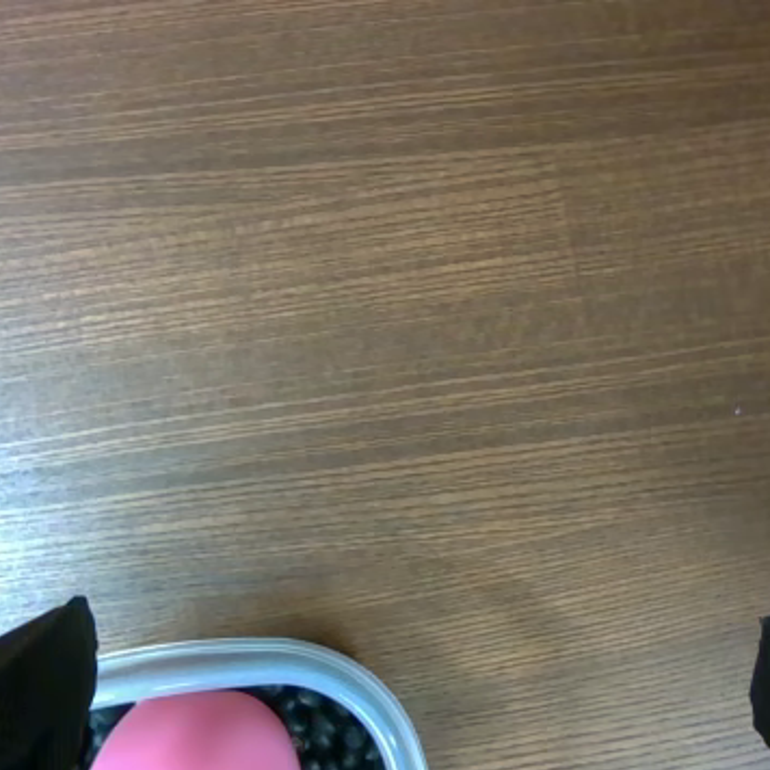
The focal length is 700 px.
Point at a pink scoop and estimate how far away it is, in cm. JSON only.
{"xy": [200, 734], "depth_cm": 20.2}
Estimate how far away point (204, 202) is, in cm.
27.9
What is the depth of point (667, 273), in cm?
28.1
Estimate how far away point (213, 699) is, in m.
0.21
